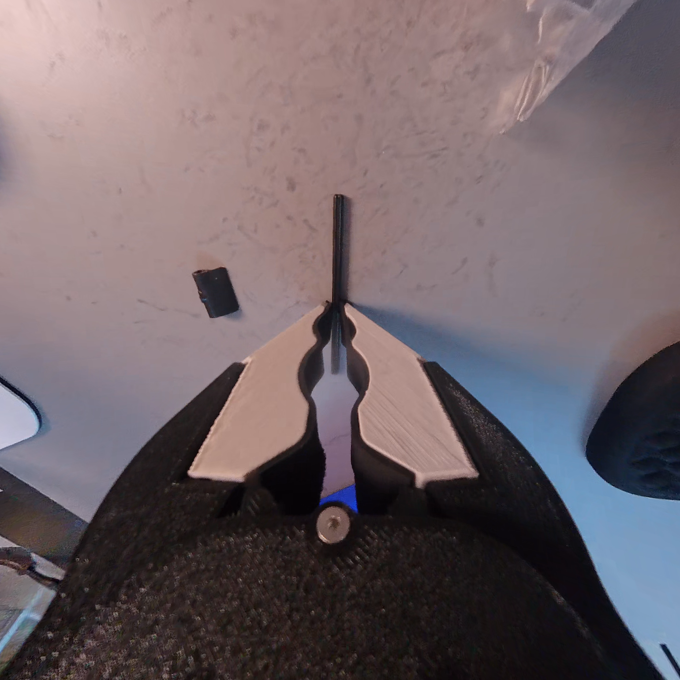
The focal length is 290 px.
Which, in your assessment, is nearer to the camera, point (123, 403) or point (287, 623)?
point (287, 623)

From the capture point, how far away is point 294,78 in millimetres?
106

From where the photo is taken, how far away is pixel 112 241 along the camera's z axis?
14.2cm

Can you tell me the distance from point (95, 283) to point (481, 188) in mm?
191

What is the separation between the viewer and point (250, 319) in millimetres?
161

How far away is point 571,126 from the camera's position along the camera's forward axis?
109 millimetres

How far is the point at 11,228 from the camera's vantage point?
5.53 inches

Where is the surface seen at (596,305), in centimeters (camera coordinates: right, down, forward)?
(12.7, -1.7, 14.5)

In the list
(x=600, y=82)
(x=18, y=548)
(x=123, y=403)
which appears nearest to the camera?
(x=600, y=82)

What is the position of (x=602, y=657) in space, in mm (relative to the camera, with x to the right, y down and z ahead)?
(35, 42, 39)

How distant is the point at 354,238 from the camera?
0.135 meters

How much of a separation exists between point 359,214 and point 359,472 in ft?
0.341

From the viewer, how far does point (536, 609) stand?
0.043 metres

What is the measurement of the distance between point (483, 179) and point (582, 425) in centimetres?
16.9

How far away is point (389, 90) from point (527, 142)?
2.21 inches

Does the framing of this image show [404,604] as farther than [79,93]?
No

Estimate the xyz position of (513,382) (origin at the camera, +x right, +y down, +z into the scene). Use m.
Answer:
(0.102, 0.025, 0.173)

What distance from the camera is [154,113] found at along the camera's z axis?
114 millimetres

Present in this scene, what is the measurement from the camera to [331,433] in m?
0.205

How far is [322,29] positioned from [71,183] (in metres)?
0.120

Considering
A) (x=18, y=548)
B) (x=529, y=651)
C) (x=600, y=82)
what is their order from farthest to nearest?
(x=18, y=548)
(x=600, y=82)
(x=529, y=651)

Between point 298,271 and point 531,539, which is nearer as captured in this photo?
point 531,539

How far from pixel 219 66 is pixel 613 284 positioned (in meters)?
0.191
